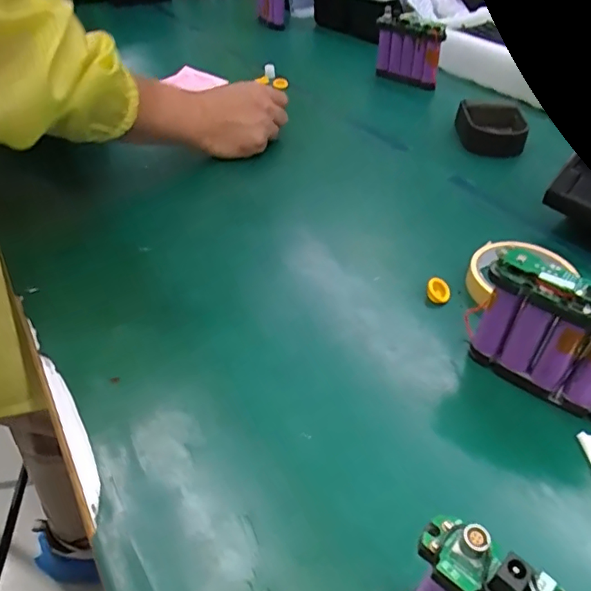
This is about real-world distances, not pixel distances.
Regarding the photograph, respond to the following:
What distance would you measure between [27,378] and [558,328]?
0.502 meters

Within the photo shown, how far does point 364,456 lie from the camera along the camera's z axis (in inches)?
12.41

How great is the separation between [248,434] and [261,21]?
103.9 cm

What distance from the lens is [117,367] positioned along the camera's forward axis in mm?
366

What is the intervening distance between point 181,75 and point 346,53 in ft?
1.301

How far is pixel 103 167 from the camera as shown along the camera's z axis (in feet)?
1.779

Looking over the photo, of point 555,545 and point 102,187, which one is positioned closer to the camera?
point 555,545

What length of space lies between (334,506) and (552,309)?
178 mm

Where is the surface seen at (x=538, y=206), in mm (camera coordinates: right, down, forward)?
(264, -97, 542)

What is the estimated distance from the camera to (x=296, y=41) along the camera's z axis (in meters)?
1.080

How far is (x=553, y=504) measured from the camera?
11.40 inches

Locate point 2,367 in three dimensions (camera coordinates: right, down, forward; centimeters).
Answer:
(-30.0, 7.4, 51.2)

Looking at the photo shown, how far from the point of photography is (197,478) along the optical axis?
29.9cm

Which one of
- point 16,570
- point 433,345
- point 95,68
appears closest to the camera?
point 433,345

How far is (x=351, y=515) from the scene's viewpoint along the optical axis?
0.943 ft

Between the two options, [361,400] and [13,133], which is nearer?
[361,400]

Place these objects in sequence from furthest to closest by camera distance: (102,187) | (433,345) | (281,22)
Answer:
(281,22) → (102,187) → (433,345)

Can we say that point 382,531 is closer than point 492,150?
Yes

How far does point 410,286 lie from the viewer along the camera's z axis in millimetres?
436

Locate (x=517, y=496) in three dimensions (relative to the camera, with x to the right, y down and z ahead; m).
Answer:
(0.130, 0.117, 0.292)

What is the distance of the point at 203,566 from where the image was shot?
26.5cm

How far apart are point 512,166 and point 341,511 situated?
0.493 m

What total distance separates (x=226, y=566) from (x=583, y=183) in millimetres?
434
